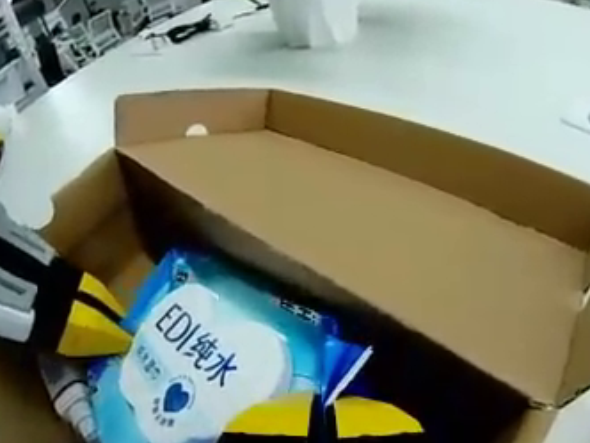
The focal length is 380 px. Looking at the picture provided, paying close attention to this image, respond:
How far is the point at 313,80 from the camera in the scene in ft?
1.53

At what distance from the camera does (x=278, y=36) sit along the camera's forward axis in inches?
26.90

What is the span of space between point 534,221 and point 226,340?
0.19m

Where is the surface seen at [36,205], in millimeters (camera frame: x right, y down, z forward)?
(-380, -26, 455)

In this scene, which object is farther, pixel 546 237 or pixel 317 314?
pixel 546 237

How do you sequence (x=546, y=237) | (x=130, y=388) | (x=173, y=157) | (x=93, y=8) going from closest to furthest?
(x=130, y=388) → (x=546, y=237) → (x=173, y=157) → (x=93, y=8)

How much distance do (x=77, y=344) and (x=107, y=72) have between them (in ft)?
3.46

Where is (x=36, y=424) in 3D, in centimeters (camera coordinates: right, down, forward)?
(-14.6, 10.9, 14.8)

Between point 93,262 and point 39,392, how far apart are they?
0.11 m

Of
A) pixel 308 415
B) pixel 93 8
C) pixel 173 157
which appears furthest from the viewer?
pixel 93 8

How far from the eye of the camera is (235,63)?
0.62 metres

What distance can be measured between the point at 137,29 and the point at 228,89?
601.6 cm

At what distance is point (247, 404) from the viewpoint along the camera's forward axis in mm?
128

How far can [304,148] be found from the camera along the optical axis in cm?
29.9

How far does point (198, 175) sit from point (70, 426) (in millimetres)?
173

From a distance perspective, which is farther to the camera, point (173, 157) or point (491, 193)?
point (173, 157)

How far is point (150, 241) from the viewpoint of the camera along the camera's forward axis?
0.979 ft

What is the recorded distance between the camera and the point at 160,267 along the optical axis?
222 millimetres

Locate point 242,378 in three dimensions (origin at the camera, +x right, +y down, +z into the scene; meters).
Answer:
(-0.021, 0.061, 0.138)

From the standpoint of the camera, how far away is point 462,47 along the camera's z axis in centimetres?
45.6

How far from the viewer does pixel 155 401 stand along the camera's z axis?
14.9 cm

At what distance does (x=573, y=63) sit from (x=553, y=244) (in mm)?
372

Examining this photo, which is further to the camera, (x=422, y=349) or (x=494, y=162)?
(x=494, y=162)
